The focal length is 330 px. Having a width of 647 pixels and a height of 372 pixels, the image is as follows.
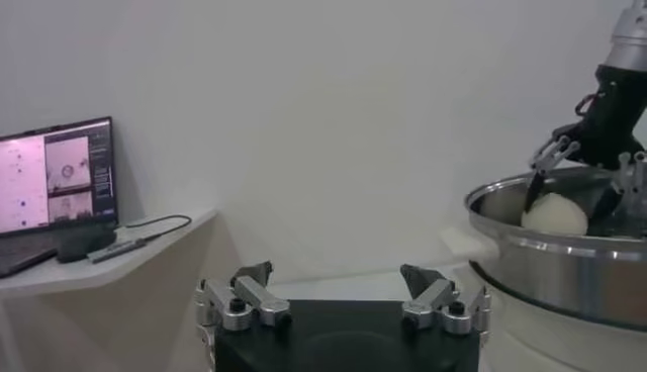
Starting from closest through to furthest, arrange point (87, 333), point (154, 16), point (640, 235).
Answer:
point (640, 235) → point (154, 16) → point (87, 333)

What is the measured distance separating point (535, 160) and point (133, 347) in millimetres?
1024

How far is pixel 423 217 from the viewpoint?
72.7 cm

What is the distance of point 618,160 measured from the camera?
39.8 centimetres

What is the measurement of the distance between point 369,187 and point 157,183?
1.667ft

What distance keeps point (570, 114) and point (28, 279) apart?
3.202 feet

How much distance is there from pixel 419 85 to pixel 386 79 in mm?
68

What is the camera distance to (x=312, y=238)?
769 millimetres

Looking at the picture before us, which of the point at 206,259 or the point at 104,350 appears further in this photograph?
the point at 104,350

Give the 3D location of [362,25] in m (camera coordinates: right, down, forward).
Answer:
(0.080, -0.342, 0.686)

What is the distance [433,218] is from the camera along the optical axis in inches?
28.53

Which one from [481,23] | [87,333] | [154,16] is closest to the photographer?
[481,23]

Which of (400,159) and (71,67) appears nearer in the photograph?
(400,159)

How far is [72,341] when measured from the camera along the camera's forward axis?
0.921 m

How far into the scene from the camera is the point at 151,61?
0.759 metres

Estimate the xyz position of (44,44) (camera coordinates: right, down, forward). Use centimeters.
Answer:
(-66.4, -34.9, 78.9)

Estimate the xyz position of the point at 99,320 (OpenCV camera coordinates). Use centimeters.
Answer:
(-60.7, 35.0, 89.6)

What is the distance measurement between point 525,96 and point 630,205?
322 mm

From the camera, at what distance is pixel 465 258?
347mm

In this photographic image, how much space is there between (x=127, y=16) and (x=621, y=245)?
94.4cm

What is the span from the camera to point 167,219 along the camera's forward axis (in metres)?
0.695

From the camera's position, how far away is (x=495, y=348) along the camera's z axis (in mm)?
393

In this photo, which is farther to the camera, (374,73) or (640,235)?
(374,73)
